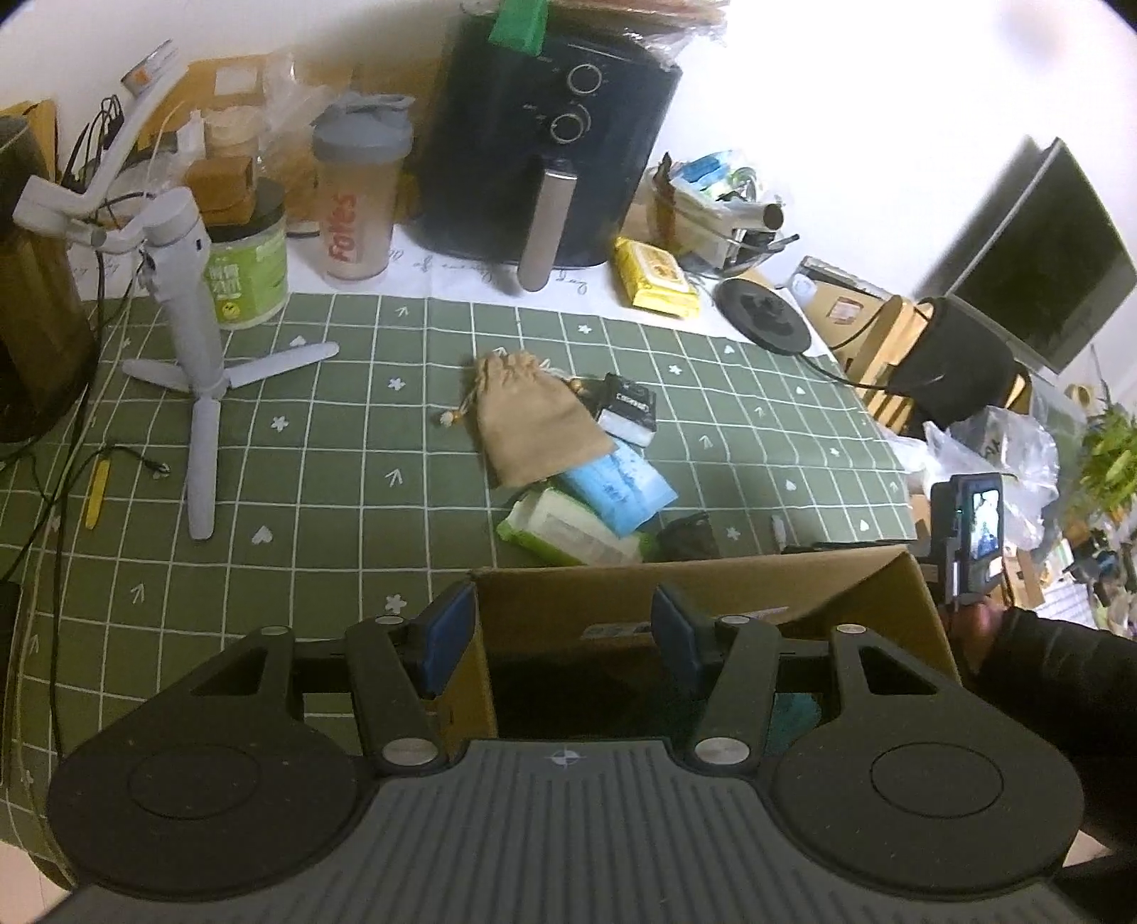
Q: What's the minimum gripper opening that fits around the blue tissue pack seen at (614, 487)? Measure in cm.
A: I'd estimate 6.5 cm.
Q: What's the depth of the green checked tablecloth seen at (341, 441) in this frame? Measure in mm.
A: Somewhere near 391 mm.
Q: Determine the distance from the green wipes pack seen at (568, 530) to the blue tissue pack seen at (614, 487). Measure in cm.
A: ~5.3 cm
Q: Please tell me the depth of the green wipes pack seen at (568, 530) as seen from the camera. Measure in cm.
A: That's 38.5 cm.
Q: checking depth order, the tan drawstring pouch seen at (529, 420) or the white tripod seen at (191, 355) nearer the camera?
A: The white tripod.
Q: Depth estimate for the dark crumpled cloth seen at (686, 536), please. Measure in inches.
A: Its depth is about 15.7 in.
